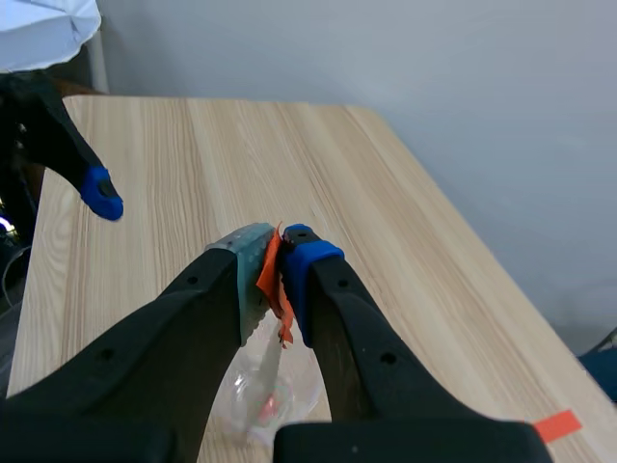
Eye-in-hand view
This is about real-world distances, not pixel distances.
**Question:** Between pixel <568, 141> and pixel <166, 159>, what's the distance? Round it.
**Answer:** 78 centimeters

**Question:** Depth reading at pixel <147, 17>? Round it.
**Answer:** 82 centimeters

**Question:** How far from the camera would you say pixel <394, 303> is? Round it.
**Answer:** 46 centimeters

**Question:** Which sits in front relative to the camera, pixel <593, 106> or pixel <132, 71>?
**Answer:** Pixel <593, 106>

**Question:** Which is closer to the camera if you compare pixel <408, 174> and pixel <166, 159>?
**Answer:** Pixel <166, 159>

